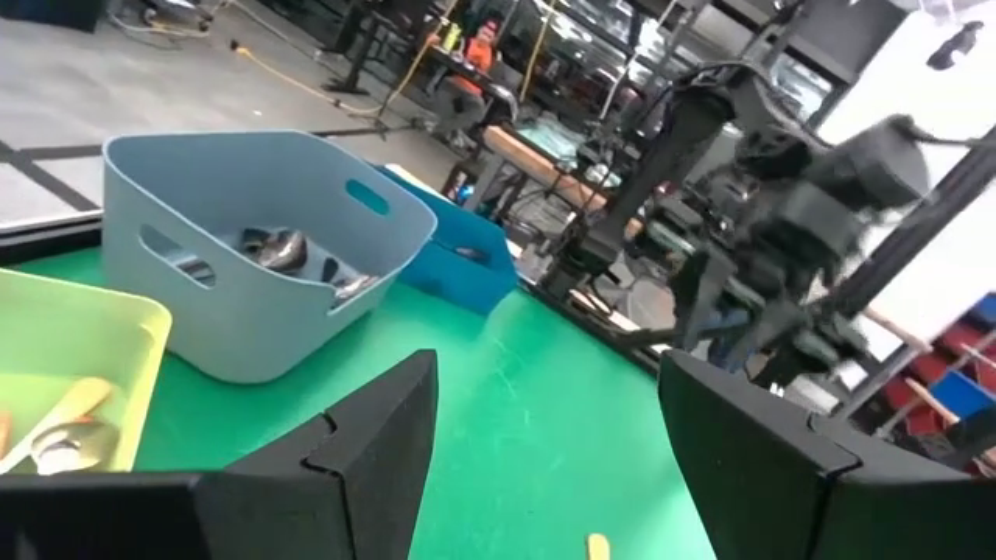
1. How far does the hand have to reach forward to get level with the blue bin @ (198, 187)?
Approx. 338 mm.
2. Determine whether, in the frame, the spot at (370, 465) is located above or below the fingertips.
The spot at (370, 465) appears below the fingertips in the frame.
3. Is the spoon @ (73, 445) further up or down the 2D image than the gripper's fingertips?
In the 2D image, the spoon @ (73, 445) appears further down.
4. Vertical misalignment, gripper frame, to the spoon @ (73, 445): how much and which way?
Just 118 mm down.
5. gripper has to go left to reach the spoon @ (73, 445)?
yes
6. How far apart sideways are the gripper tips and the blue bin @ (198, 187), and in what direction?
For the blue bin @ (198, 187): 275 mm left.
